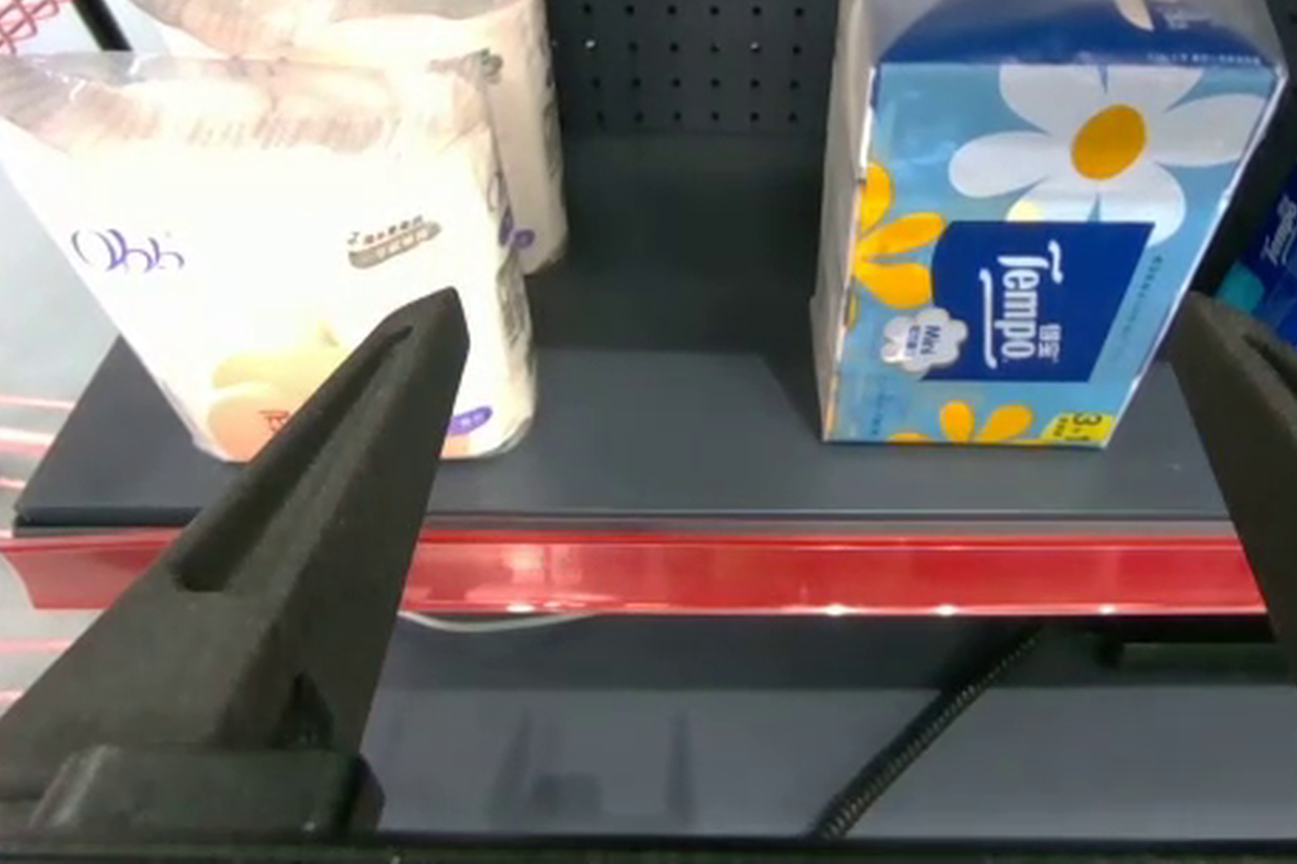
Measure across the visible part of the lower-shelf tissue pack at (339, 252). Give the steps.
True size ≈ 15.6 cm
Opposite edges: (67, 259), (512, 249)
Size in pixels = √((512 − 67)² + (259 − 249)²) = 445 px
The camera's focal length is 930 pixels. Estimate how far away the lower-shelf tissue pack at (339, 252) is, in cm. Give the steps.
Depth = focal length × true size / size in pixels = 930 × 15.6 / 445 = 32.6 cm
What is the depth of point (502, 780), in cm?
67.9
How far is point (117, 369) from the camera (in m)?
0.455
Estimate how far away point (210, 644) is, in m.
0.071
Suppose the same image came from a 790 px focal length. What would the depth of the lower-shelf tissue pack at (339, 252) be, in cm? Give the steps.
Depth = focal length × true size / size in pixels = 790 × 15.6 / 445 = 27.7 cm
